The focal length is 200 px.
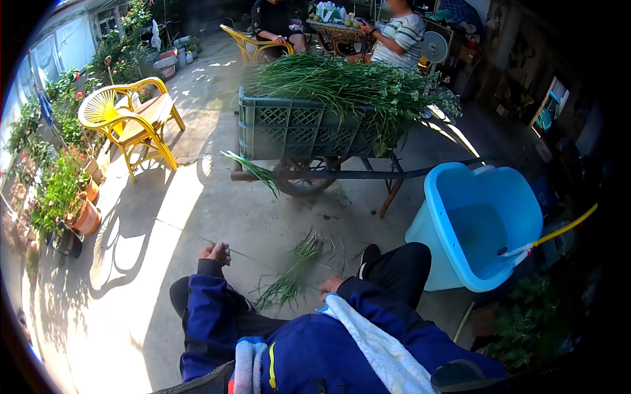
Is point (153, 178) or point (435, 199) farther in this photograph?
point (153, 178)

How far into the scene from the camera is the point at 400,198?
1.173 metres

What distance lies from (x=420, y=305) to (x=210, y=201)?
53.54 inches

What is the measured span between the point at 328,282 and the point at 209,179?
44.26 inches

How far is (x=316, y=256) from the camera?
1.013m

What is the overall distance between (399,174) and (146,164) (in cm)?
190.7

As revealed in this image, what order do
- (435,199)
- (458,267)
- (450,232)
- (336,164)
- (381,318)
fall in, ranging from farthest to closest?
1. (336,164)
2. (435,199)
3. (450,232)
4. (458,267)
5. (381,318)

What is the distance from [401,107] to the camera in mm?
629

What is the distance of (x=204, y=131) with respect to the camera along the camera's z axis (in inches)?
63.40

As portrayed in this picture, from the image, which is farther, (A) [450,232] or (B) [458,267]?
(A) [450,232]

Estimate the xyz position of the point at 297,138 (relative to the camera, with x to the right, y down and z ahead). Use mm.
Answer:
(-21, -201, 686)

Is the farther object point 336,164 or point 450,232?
point 336,164

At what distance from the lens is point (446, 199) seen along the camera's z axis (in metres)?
1.931

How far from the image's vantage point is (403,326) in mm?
347

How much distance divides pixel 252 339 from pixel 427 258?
1.696 feet

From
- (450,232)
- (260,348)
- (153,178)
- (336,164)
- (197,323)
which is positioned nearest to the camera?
(260,348)

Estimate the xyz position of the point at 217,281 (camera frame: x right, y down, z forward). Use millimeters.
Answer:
(-207, 204, 424)

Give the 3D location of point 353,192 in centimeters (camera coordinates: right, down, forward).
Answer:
(31.8, -2.6, 127.4)

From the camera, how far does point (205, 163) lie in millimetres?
1403

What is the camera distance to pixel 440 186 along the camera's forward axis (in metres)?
1.829

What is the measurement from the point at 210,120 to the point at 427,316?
2238mm

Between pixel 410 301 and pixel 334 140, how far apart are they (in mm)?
595

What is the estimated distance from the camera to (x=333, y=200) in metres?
1.225
